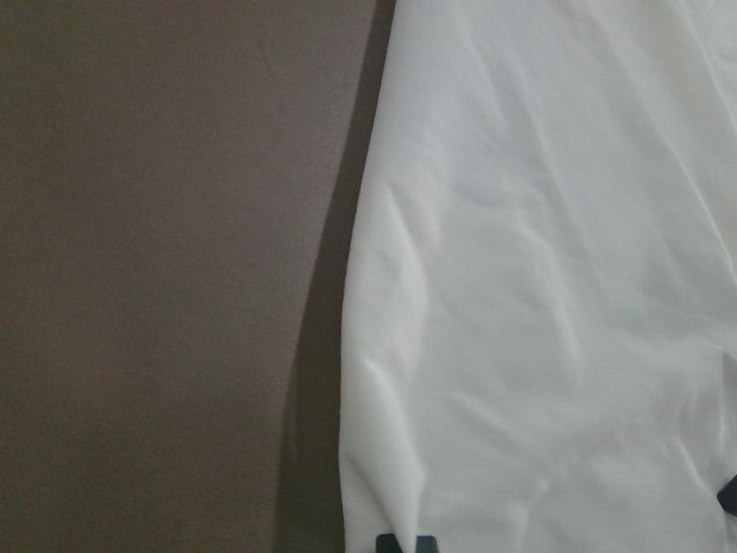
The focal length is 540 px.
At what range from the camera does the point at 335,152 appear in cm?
19.6

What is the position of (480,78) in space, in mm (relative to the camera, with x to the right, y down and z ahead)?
(49, -88, 236)

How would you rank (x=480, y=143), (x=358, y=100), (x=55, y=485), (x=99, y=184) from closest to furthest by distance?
(x=55, y=485) < (x=99, y=184) < (x=358, y=100) < (x=480, y=143)

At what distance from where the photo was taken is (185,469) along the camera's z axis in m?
0.15

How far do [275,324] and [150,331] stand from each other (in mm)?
37

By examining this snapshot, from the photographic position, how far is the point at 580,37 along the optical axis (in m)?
0.28

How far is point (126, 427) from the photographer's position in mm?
144

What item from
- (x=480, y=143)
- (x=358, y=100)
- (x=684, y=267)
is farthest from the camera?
(x=684, y=267)

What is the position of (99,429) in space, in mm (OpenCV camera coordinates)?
(-71, 39, 141)

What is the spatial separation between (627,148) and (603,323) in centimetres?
9.7

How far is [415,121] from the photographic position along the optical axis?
0.21 metres

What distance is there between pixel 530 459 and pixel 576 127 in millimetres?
158

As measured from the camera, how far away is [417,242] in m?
0.20

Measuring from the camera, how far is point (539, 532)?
0.20 meters

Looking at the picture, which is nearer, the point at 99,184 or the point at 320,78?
the point at 99,184

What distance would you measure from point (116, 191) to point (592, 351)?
0.20m

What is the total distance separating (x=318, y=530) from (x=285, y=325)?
2.50 inches

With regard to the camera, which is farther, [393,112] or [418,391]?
[393,112]

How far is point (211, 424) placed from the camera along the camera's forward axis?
0.508 ft

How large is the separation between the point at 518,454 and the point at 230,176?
145mm

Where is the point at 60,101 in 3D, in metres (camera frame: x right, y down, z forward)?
(-0.088, -0.051, 0.153)

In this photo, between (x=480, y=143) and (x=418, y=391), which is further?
(x=480, y=143)

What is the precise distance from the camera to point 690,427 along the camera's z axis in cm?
25.2
